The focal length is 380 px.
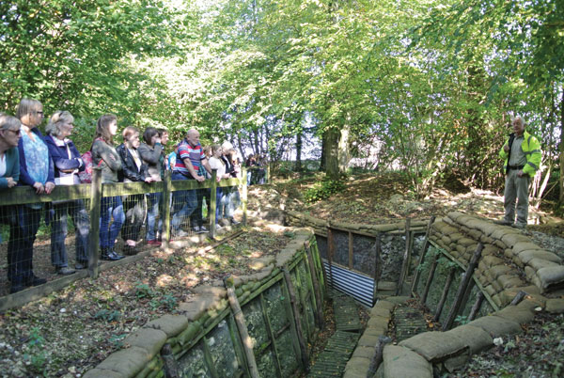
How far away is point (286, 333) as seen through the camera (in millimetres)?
6086

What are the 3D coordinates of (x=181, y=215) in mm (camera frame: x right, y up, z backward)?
(-1609, -431, -6125)

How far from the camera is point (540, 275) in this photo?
4082 mm

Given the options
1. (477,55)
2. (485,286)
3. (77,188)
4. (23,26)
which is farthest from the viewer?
(477,55)

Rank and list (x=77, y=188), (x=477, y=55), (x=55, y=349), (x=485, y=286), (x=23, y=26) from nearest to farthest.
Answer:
1. (x=55, y=349)
2. (x=77, y=188)
3. (x=485, y=286)
4. (x=23, y=26)
5. (x=477, y=55)

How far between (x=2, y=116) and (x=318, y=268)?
7.55 meters

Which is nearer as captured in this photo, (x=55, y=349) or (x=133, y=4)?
(x=55, y=349)

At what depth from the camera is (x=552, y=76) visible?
4.24m

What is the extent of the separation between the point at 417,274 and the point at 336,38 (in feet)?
20.4

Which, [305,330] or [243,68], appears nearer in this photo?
[305,330]

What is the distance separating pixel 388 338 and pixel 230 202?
4919 mm

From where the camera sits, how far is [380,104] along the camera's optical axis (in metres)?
10.7

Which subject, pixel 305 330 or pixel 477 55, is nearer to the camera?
pixel 305 330

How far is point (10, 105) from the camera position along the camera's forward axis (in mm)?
7570

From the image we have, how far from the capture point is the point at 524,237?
17.6 feet

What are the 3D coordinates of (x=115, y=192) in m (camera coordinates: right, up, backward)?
(-1.96, -0.04, -4.47)

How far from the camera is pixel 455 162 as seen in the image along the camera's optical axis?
11633 millimetres

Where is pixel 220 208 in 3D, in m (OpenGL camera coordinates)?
(-1.26, -0.39, -7.81)

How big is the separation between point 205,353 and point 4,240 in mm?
2142

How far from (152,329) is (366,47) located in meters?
7.97

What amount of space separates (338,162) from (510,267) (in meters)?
10.2

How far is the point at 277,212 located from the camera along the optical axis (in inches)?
487

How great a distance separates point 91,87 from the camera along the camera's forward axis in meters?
8.26
